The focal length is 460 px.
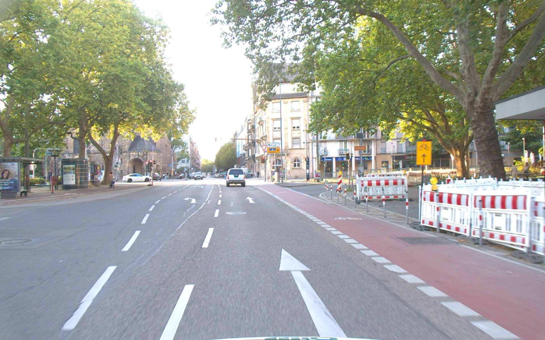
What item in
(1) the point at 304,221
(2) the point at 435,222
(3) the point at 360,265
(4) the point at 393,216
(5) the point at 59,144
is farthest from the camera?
(5) the point at 59,144

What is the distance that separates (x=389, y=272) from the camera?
22.9 ft

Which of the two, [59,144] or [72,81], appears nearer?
[72,81]

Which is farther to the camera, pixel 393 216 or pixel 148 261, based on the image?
pixel 393 216

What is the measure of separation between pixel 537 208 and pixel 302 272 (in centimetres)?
450

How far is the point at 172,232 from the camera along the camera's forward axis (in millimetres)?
11230

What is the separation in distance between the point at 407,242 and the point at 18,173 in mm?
26920

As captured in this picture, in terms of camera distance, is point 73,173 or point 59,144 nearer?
point 73,173

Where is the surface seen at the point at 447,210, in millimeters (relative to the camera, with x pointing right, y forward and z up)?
(4255, 11447, -1037)

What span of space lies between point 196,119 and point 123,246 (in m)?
50.7

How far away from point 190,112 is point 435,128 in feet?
98.6

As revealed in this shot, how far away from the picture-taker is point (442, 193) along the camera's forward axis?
38.0 feet

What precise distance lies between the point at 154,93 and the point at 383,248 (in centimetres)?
3974

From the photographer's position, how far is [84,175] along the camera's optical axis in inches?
1689

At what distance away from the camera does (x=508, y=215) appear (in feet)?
29.6

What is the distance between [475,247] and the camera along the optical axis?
29.7 ft

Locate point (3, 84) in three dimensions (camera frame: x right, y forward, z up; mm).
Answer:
(-16396, 27505, 4718)

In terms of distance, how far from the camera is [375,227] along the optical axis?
1233 cm

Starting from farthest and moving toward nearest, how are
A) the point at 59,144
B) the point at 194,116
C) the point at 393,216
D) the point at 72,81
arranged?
the point at 194,116, the point at 59,144, the point at 72,81, the point at 393,216

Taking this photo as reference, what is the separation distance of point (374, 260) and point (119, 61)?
31.0 m

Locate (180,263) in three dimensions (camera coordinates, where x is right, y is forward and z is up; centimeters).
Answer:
(-158, 748, -149)

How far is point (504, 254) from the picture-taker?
8464 mm

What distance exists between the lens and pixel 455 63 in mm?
23872
